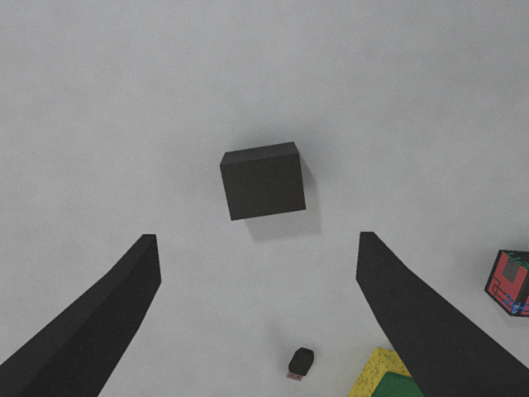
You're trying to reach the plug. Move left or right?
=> Hmm, right.
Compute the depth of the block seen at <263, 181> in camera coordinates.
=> Its depth is about 8.4 inches.
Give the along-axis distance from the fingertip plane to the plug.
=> Close to 4.6 inches.
